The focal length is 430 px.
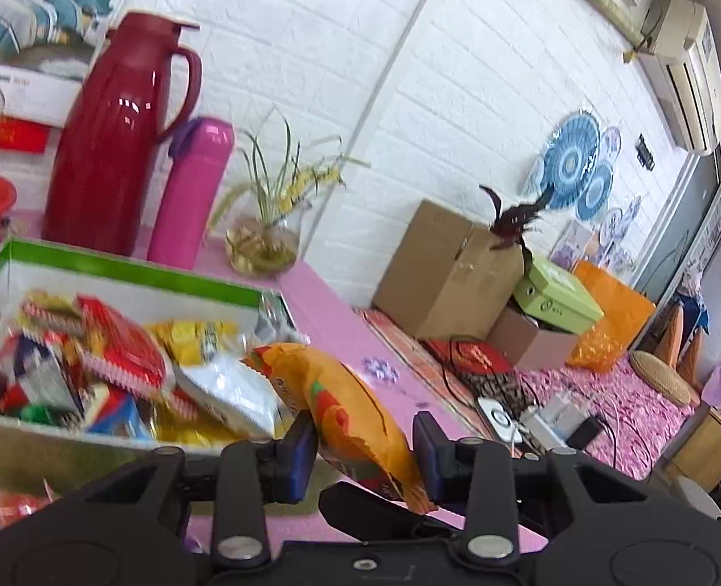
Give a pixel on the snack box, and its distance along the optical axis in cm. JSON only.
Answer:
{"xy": [13, 455], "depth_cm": 15.6}

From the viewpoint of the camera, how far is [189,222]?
0.458 m

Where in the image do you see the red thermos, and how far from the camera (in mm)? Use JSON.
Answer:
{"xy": [113, 133], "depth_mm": 395}

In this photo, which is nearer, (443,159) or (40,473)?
(40,473)

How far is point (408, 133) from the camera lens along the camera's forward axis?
74.7cm

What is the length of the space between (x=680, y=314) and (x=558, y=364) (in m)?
1.901

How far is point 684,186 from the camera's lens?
1.610 meters

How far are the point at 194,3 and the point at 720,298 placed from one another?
3.828 m

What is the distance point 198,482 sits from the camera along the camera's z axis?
3.40 inches

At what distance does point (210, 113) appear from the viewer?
55.0 cm

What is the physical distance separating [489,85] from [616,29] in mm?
562

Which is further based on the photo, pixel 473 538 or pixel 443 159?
pixel 443 159

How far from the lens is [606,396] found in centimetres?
108.6

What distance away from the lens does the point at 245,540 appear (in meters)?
0.058

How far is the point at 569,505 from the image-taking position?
6.8 cm

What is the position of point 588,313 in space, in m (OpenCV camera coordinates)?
(0.594, 0.045, 0.995)

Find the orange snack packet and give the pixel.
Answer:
(350,418)

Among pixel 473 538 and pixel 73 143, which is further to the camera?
pixel 73 143

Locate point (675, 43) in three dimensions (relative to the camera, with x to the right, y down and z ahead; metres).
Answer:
(0.911, -0.758, 0.822)

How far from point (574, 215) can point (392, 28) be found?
2.912 ft
